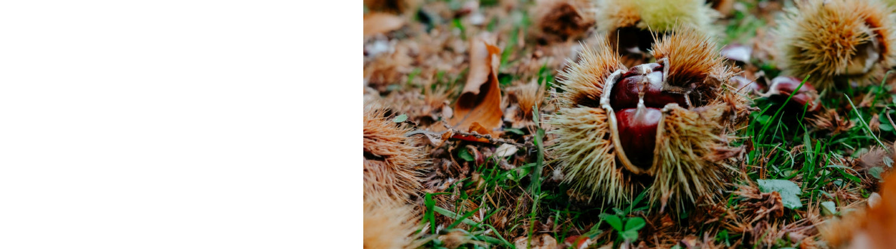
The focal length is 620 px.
Query: So which is further, the brown chestnut at pixel (646,86) or the twig at pixel (485,137)? Return JSON.
Result: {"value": "twig"}
Query: Which would the camera see as farther away: the curled dead leaf at pixel (480,93) or the spiky husk at pixel (675,134)? Return JSON.
Result: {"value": "curled dead leaf"}
Query: Can I get the width of the curled dead leaf at pixel (480,93) in centimetres? A rough figure will do. Return JSON.
Result: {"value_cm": 2}
Query: What does the spiky husk at pixel (675,134) measure across in centimetres? A rough figure will do. Return JSON.
Result: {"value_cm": 8}
Query: The brown chestnut at pixel (646,86) length in centimetres? A rough figure will do. Return JSON.
Result: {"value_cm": 3}
